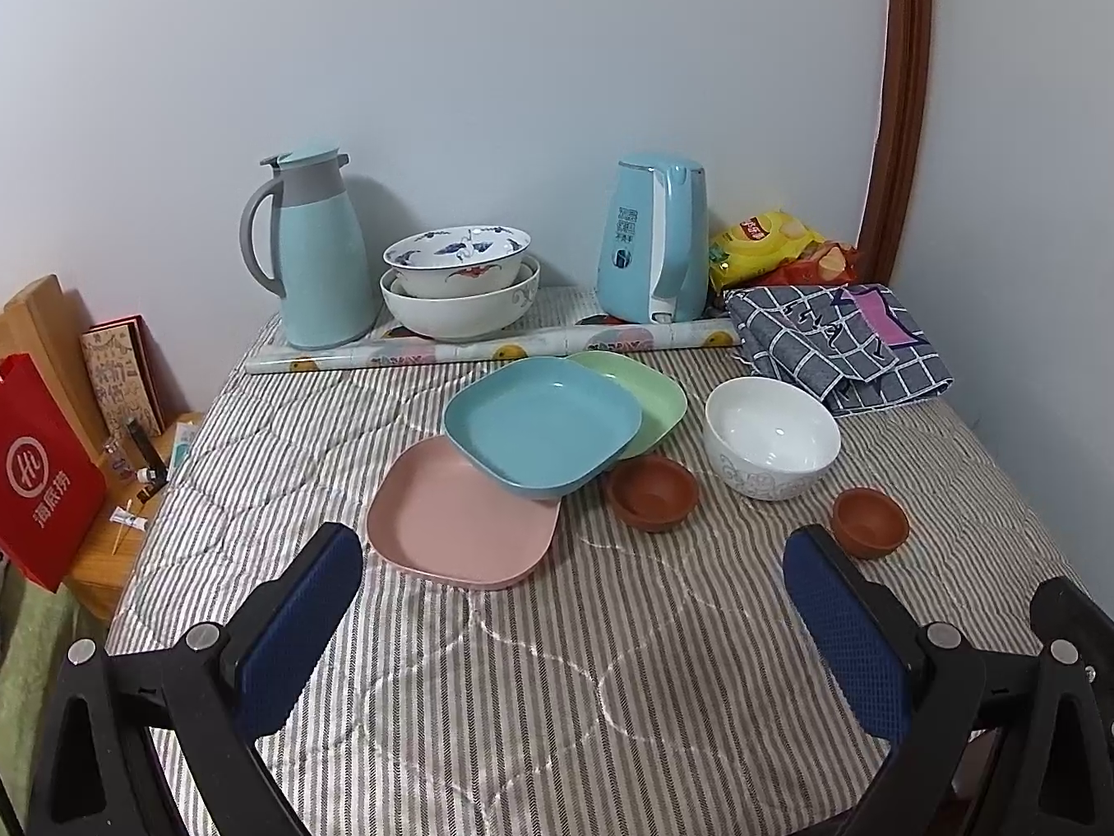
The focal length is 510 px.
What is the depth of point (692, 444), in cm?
46.5
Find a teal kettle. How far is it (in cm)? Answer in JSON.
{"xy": [657, 240], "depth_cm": 55.9}
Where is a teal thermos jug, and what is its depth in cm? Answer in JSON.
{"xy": [316, 248], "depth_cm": 52.0}
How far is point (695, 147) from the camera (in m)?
0.655
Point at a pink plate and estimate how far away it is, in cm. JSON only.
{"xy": [459, 528], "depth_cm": 37.7}
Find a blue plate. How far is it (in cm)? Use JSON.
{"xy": [542, 425], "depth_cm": 43.1}
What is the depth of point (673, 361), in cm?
57.9
